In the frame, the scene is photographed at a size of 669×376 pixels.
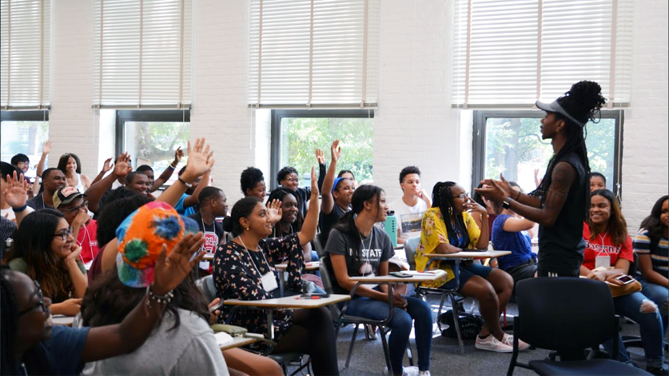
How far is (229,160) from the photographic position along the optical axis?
7.60m

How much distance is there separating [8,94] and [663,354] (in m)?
8.08

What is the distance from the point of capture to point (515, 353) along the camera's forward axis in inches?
123

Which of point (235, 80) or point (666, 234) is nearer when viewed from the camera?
point (666, 234)

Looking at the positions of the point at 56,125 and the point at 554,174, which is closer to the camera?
the point at 554,174

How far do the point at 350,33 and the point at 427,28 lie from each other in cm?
82

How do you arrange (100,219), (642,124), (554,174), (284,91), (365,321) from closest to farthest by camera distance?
(100,219)
(554,174)
(365,321)
(642,124)
(284,91)

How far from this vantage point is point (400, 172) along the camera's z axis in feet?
21.7

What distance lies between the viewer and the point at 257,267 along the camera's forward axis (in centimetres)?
345

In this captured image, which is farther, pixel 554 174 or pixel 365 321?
pixel 365 321

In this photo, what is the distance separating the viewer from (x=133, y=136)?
8484 mm

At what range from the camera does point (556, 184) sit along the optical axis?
10.3 feet

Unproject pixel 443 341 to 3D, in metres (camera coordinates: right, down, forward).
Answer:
(0.79, 1.12, 5.12)

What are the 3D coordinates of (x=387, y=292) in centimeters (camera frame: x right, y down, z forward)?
(31, 62, 411)

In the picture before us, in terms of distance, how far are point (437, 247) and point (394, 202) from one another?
5.35ft

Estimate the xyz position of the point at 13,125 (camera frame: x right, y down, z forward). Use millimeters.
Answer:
(-4262, -831, 9312)

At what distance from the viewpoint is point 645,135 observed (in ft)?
19.2

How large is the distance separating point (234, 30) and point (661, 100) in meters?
4.30

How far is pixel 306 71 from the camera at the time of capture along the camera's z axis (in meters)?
7.32

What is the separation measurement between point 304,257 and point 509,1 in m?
3.12

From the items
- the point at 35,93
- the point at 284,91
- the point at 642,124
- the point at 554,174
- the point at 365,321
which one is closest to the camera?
the point at 554,174

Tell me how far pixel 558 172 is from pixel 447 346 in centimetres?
222

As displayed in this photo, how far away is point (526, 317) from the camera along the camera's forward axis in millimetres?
3193
